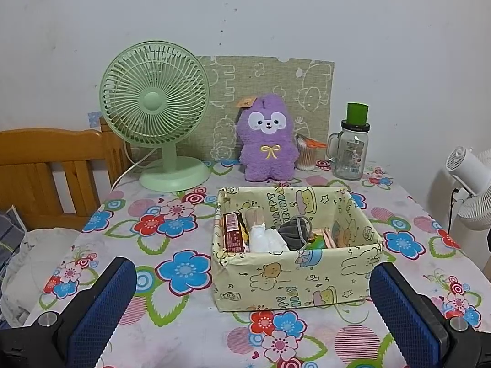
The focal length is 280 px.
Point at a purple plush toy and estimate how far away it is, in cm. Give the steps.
Pixel: (269, 143)
Opposite edges: (241, 142), (295, 135)
Size in the image = sqrt((295 - 241)**2 + (142 - 135)**2) = 54 px
Real size ~ 13.2 cm
Distance = focal length * real size / size in the image = 280 * 13.2 / 54 = 68.4 cm
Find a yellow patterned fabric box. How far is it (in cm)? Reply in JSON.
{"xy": [294, 279], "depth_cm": 29.6}
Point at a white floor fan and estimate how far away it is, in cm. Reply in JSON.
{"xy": [482, 186], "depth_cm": 66.0}
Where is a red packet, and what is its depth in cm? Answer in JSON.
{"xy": [231, 233], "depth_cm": 32.3}
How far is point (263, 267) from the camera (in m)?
0.282
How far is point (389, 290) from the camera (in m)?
0.088
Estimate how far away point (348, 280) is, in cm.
30.5
